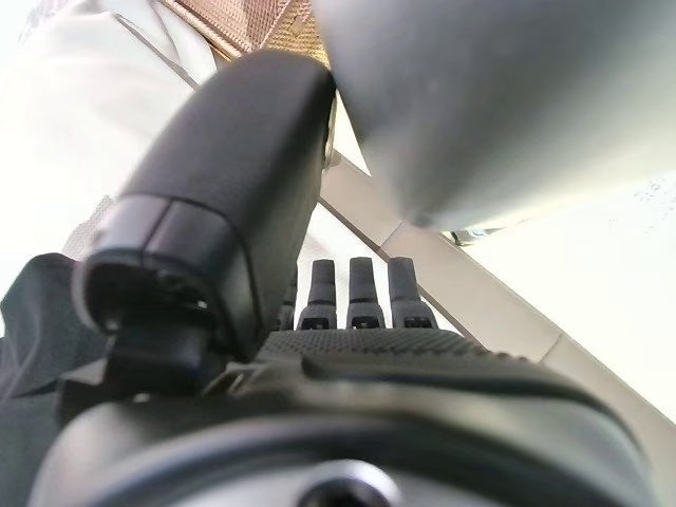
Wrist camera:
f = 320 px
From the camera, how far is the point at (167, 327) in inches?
Roughly 2 inches.
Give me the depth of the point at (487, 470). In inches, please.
About 2 inches from the camera.
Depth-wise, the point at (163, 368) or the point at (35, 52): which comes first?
The closer one is the point at (163, 368).
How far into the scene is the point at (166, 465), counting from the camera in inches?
About 2 inches from the camera.
